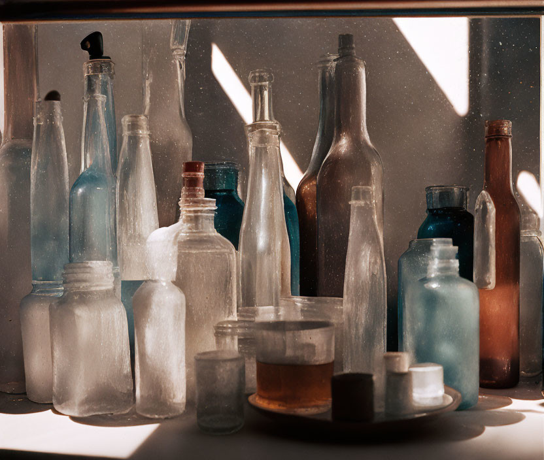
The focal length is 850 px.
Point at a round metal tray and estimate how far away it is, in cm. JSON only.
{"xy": [363, 427], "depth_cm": 61.4}
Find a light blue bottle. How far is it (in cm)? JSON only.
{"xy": [95, 195], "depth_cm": 76.5}
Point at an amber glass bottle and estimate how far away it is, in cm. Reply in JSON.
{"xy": [505, 264], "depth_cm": 79.8}
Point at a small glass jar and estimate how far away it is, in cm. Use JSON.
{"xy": [89, 344], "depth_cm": 69.0}
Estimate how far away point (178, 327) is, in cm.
69.5
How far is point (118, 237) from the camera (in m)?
0.781
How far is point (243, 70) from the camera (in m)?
0.969
